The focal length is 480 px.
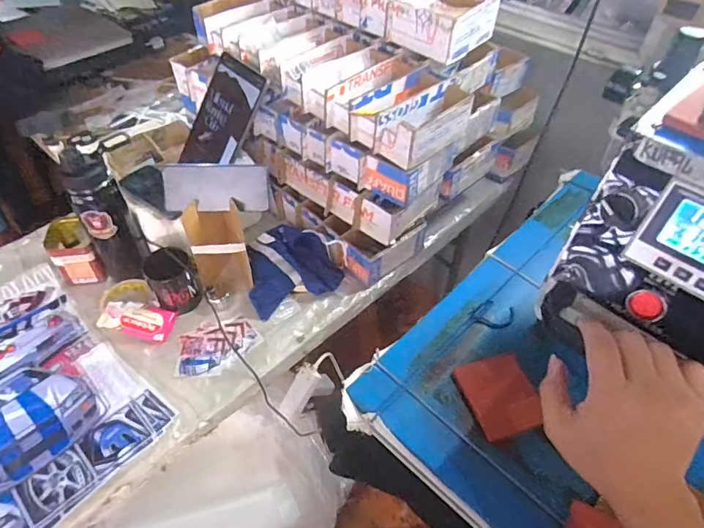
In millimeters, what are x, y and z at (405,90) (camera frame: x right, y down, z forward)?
(96, -309, 850)

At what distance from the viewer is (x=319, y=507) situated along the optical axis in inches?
37.64

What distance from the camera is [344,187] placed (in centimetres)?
88.8

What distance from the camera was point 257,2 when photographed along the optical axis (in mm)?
1049

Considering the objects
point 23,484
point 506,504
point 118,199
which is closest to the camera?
point 506,504

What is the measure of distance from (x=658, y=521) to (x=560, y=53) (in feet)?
3.145

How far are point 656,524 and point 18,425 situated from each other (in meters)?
0.828

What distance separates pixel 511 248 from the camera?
72.5cm

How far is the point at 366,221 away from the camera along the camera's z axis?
0.878 m

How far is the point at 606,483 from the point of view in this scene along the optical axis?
13.88 inches

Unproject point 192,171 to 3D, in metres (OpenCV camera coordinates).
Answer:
(-0.264, -0.153, 0.788)

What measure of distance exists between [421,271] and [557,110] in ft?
3.541

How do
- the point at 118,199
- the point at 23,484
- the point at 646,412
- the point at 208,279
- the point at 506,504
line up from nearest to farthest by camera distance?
the point at 646,412 < the point at 506,504 < the point at 23,484 < the point at 118,199 < the point at 208,279

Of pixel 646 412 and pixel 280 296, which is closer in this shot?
pixel 646 412

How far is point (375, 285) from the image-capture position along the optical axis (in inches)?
37.31

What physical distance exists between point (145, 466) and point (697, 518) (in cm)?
65.8

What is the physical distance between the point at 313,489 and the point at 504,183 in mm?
823

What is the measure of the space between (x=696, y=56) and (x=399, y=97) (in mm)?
460

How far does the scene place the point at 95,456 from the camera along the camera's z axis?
2.283 feet

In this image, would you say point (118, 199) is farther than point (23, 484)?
Yes

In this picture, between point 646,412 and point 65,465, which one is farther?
point 65,465

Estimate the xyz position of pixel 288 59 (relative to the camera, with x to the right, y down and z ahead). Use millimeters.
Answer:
(-114, -370, 864)

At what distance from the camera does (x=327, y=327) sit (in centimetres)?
85.8
